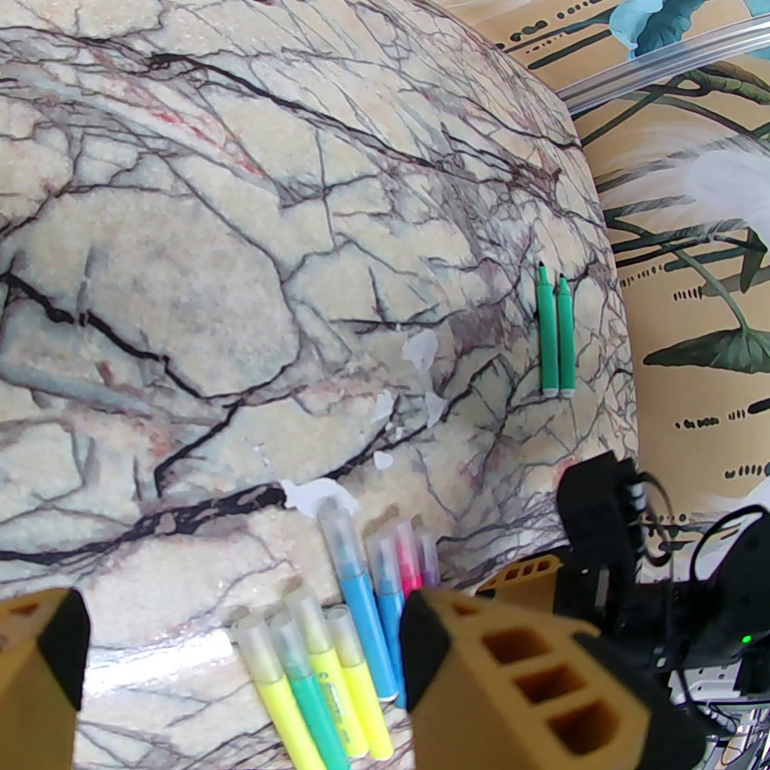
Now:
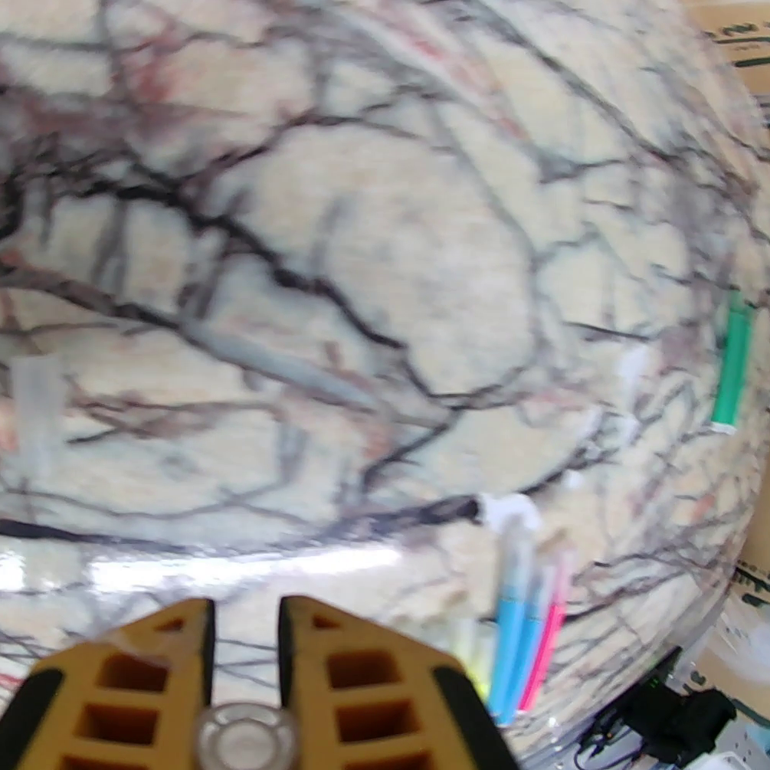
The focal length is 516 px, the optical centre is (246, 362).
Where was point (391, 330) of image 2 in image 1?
[152, 347]
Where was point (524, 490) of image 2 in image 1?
[327, 474]
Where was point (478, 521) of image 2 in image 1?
[286, 507]
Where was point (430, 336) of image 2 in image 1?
[189, 348]
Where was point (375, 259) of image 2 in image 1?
[130, 291]
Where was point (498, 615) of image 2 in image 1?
[344, 595]
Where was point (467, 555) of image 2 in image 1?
[286, 540]
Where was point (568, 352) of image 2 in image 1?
[336, 345]
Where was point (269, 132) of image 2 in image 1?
[35, 205]
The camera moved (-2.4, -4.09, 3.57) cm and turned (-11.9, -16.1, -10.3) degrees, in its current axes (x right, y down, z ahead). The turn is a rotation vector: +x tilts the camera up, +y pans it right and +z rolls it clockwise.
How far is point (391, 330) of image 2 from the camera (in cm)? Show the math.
Match in image 1: (152, 347)
Lens distortion: small
Corrected for the turn = (152, 347) rotated by (11.9, 16.1, 10.3) degrees = (311, 234)
Disparity in y = 234 - 330 = -96 px
Pixels from centre = 234 - 362 = -128 px
Depth = (focal length · move down - pixels from centre · move ahead) / disparity = (516 · (-4.09) - (-128) · 3.57) / (-96) = (-2110.44 - (-456.96)) / (-96) = -1653.48 / (-96) = 17.2 cm
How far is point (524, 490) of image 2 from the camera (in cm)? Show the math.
Match in image 1: (327, 474)
Lens distortion: too large to triangulate
Estimated depth ≈ 20.3 cm
